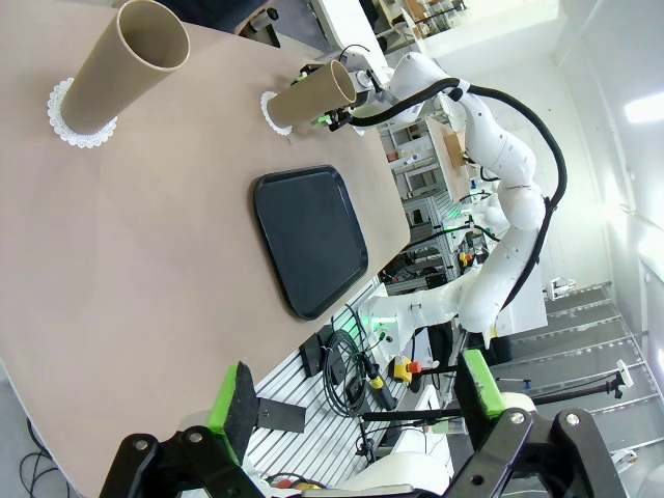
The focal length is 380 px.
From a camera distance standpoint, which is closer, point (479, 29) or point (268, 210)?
point (268, 210)

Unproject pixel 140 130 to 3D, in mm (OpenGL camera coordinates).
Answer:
(-248, 161, -432)

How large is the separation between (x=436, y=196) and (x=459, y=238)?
0.344 m

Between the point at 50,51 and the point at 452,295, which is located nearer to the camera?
the point at 50,51

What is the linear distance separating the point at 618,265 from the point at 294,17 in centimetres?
464.9

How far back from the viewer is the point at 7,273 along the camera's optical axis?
262 mm

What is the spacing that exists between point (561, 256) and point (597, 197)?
93.4 cm

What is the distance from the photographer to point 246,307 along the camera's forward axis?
1.769 feet

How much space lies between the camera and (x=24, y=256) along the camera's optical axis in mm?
281

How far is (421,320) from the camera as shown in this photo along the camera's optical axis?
1.117 metres

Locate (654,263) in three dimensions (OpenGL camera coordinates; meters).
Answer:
(3.438, -0.107, -2.911)

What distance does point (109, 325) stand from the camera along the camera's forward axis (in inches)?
13.84

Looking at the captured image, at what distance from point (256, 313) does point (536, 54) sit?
4886mm

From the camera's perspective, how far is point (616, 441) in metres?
2.443

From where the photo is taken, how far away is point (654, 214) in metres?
2.773

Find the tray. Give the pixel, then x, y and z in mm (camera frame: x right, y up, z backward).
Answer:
(310, 240), at (-37, 24, -718)

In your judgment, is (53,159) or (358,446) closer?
(53,159)

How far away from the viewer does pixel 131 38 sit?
30.9 cm
